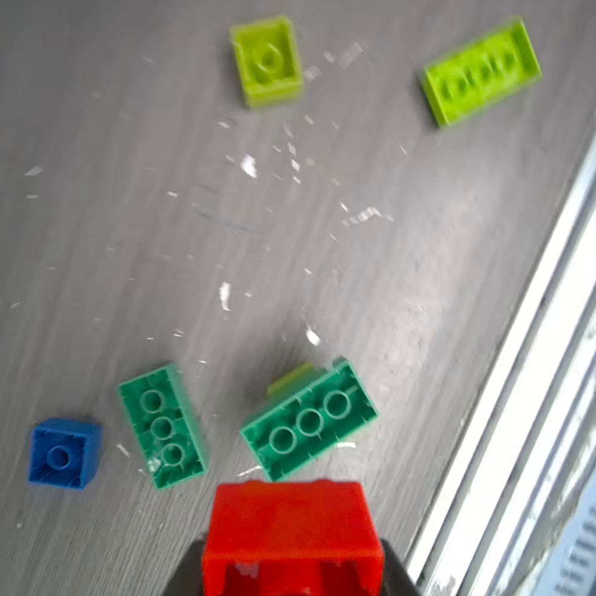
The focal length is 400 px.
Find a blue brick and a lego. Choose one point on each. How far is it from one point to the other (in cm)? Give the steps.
Blue brick: at (67, 442), depth ≈ 23.4 cm
Lego: at (489, 69), depth ≈ 23.8 cm
Offset in the image plane ≈ 32.4 cm
Depth offset = 23.8 - 23.4 = 0.4 cm
Distance = √(offset in the image plane² + depth offset²) = √(32.4² + 0.4²) = 32.4 cm
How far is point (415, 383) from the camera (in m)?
0.263
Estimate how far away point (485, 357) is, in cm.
26.4
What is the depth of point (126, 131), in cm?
24.0
